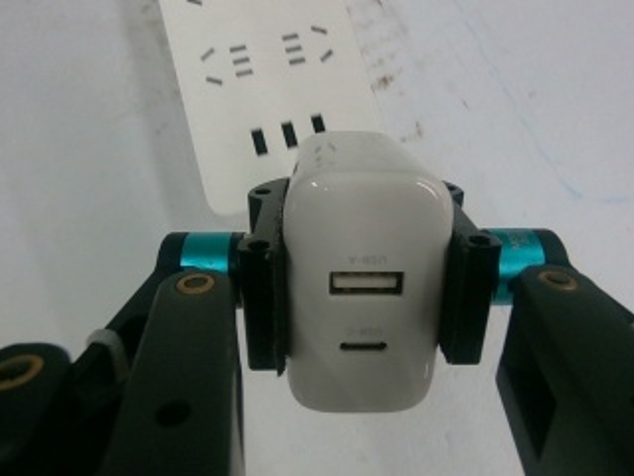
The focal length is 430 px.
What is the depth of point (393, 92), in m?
0.233
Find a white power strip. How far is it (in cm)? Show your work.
Position in the image: (268, 64)
Opposite edges: (187, 110), (362, 69)
Size in the image = √((362 - 187)² + (110 - 69)²) = 180 px
True size ≈ 8.3 cm
Distance from the camera = focal length · true size / size in the image = 430 · 8.3 / 180 = 19.8 cm
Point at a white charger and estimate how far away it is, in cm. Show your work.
Position in the image: (367, 213)
Opposite edges: (288, 272), (444, 272)
Size in the image = 444 - 288 = 156 px
True size ≈ 3.1 cm
Distance from the camera = focal length · true size / size in the image = 430 · 3.1 / 156 = 8.5 cm
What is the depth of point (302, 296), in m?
0.088
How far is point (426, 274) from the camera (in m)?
0.086
